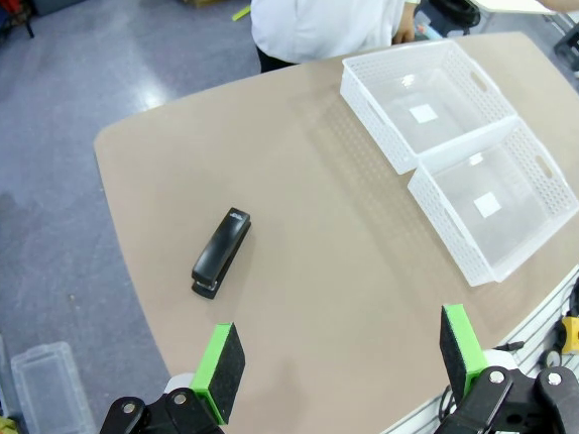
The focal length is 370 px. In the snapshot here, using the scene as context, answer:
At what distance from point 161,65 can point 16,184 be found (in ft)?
3.292

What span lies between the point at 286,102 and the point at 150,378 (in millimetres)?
1112

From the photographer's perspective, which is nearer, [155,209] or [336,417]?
[336,417]

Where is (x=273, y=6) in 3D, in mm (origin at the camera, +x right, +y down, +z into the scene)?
(-35, -428, 661)

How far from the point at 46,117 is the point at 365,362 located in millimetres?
1967

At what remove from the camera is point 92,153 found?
1.558m

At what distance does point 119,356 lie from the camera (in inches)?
47.87

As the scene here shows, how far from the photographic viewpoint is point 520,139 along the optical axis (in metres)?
0.598

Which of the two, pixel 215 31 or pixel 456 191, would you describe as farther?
pixel 215 31

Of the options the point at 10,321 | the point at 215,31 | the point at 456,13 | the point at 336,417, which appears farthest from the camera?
the point at 215,31

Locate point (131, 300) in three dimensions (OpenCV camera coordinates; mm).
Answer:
(-618, 322, 1315)

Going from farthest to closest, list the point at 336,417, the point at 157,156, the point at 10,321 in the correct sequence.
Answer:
1. the point at 10,321
2. the point at 157,156
3. the point at 336,417

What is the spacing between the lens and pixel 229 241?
1.474ft

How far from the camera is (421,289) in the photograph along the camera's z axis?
1.652 ft

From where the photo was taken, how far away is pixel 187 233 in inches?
19.58

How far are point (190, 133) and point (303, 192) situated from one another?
205 millimetres

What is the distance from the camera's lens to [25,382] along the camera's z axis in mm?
1089

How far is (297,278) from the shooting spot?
0.490 meters

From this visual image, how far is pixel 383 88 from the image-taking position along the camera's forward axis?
65.6 cm

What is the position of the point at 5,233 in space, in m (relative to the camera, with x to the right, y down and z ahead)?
(-1.326, 0.072, 1.340)

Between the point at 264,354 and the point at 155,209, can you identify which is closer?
the point at 264,354

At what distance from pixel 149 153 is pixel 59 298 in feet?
3.665

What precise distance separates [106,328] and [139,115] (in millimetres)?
1019
